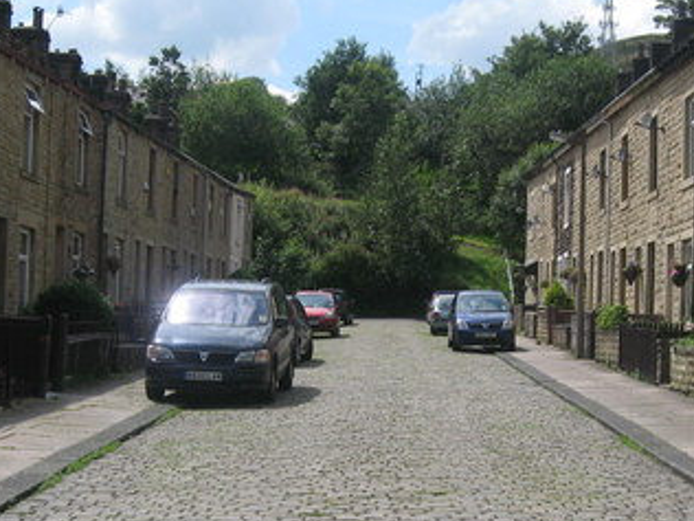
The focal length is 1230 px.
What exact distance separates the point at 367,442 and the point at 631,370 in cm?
1260

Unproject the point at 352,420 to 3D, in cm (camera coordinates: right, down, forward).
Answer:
(7, 212, 1623)

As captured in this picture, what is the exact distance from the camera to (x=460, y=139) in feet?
262

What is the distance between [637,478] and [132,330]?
56.4ft

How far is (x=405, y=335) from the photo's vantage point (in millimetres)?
43929

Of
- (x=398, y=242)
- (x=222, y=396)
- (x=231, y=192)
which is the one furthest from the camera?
(x=398, y=242)

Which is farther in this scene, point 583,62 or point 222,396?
point 583,62

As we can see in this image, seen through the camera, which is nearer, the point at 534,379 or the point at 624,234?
the point at 534,379

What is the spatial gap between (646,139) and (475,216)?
42096 mm

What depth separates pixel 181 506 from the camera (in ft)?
32.1

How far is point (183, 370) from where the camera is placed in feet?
59.8

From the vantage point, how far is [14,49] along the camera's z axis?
2358cm

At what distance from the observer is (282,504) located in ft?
32.1

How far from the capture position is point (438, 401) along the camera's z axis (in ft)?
63.1

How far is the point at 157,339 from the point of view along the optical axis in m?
18.8

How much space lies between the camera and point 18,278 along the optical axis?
79.9 feet

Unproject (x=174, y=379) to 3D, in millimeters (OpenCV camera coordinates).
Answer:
(-2518, 1747, 18250)

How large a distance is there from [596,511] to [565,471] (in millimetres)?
2196

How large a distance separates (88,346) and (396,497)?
1222 centimetres

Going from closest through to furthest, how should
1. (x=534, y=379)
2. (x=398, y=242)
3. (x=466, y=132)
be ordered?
(x=534, y=379) < (x=398, y=242) < (x=466, y=132)

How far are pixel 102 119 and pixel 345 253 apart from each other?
34.0 m

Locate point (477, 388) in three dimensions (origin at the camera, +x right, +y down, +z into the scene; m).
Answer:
(2.36, 2.30, 22.03)

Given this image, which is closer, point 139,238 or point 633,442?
point 633,442
